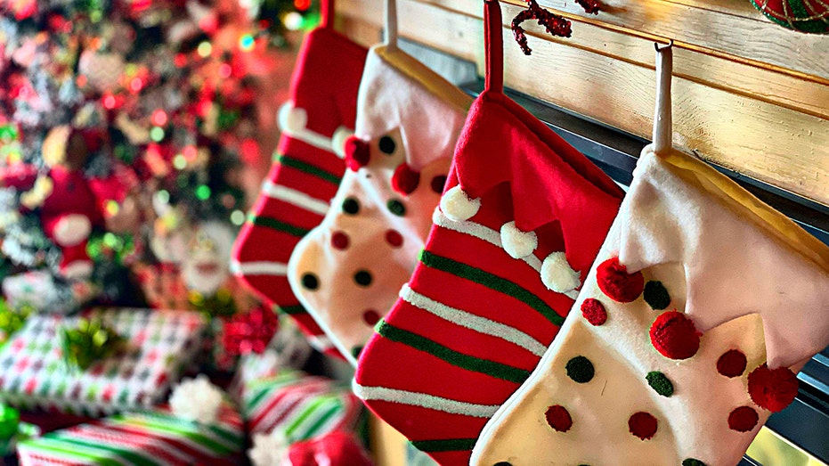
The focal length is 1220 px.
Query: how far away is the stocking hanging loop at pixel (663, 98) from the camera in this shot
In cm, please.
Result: 86.9 cm
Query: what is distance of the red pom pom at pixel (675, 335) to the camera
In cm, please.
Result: 86.6 cm
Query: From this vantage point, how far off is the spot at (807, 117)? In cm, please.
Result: 90.4 cm
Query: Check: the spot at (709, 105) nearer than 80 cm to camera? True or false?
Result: False
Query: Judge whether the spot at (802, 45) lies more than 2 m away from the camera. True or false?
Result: False
